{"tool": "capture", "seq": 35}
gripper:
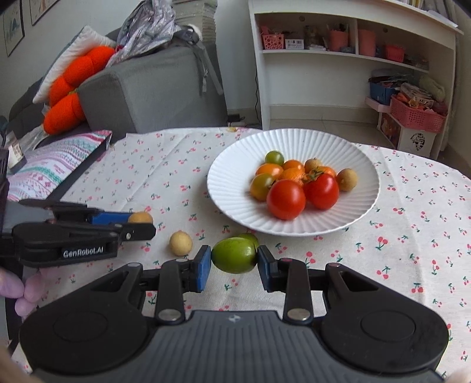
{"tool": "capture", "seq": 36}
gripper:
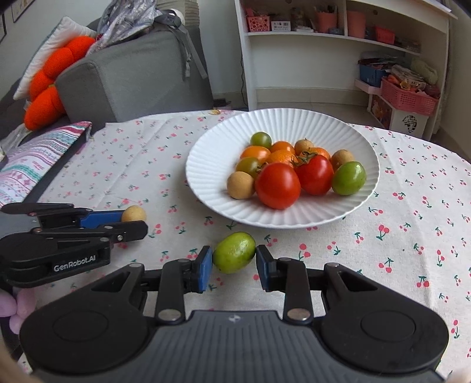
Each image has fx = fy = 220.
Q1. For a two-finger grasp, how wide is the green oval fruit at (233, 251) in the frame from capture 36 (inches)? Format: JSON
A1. {"answer_in": 1.2}

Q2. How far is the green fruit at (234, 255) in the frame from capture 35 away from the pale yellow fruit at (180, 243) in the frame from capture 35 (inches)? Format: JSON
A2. {"answer_in": 4.0}

